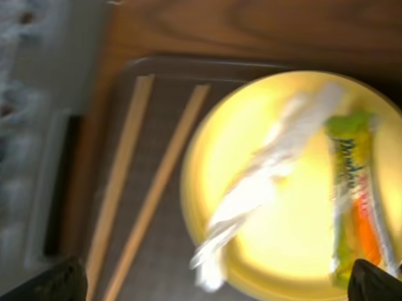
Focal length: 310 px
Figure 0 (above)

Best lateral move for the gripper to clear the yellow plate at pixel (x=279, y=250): left.
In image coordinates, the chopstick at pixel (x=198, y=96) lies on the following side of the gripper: left.
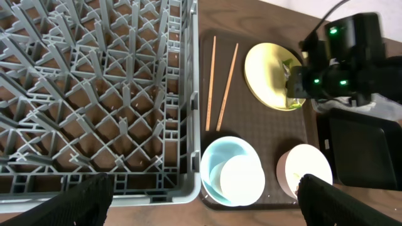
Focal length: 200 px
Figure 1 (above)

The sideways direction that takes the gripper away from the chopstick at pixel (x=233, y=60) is left.
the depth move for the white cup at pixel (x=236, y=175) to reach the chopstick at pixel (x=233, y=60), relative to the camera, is farther
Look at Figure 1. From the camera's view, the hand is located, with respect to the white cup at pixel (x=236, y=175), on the left.
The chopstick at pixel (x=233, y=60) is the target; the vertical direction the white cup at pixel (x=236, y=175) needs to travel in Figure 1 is up.
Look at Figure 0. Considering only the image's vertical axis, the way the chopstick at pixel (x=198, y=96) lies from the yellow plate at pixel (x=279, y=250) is up.
